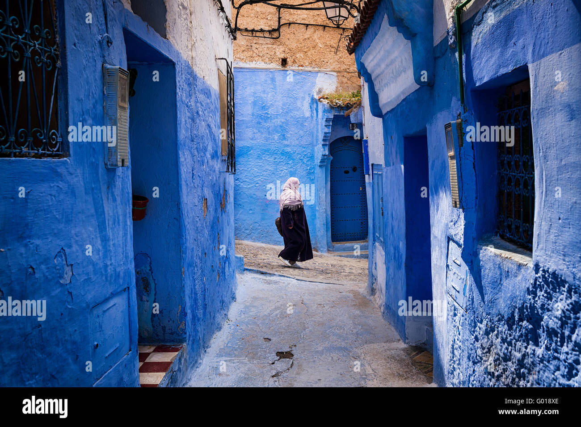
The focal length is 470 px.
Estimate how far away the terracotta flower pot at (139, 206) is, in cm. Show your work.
Endpoints: (139, 195), (139, 220)
Physical span ~ 20.7 cm
Apparent span = 220 - 195 = 25 px
Depth = focal length * physical span / apparent span = 470 * 20.7 / 25 = 389.2 cm
